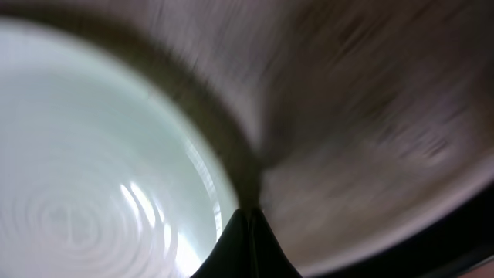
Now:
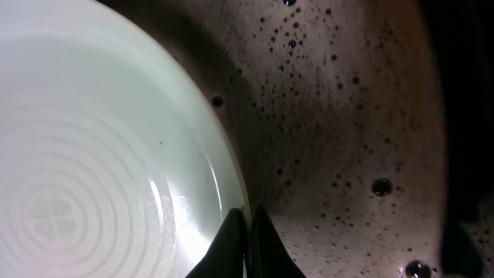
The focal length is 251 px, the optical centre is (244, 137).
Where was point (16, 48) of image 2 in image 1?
out of view
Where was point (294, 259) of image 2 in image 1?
on the gripper
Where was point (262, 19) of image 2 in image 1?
moved
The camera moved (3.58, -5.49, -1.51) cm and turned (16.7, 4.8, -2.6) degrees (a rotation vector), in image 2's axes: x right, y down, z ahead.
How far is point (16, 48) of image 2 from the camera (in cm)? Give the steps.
Same point in image 1: out of view, so can't triangulate
Depth by eye ~ 10.2 cm
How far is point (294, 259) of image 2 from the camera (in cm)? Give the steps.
Same point in image 1: it moves with the camera, so can't triangulate
Depth by eye ~ 6.2 cm
